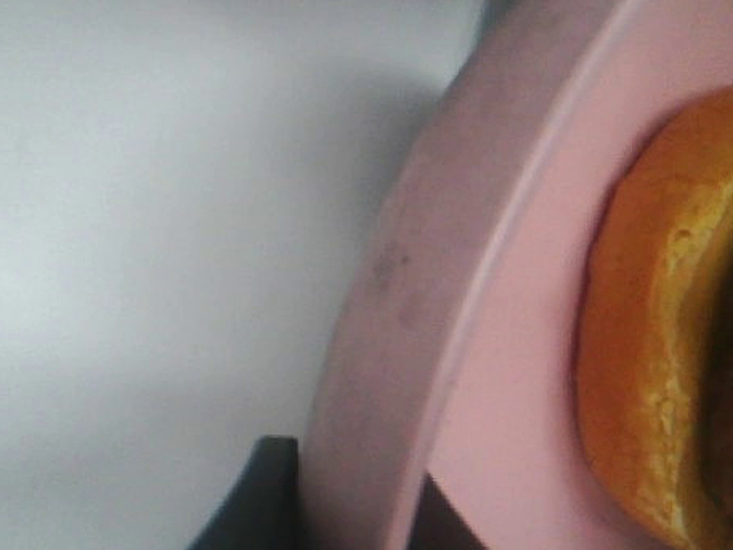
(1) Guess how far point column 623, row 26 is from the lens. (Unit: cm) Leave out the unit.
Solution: 8.4
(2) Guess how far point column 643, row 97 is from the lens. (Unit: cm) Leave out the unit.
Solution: 14.2
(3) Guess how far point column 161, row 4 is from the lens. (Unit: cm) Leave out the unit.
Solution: 18.6
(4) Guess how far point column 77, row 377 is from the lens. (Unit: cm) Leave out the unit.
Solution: 18.5
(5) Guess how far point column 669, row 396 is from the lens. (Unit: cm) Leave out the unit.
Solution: 13.2
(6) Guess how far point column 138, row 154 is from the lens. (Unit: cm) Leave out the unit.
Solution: 18.8
